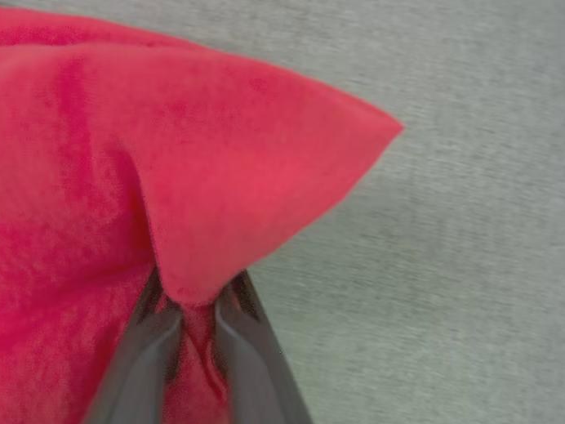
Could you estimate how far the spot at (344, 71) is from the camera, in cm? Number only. 16.2
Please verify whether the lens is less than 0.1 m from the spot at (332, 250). no
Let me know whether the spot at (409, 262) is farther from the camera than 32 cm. no
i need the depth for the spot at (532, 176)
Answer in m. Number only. 0.174
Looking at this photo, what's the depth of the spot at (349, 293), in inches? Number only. 6.1
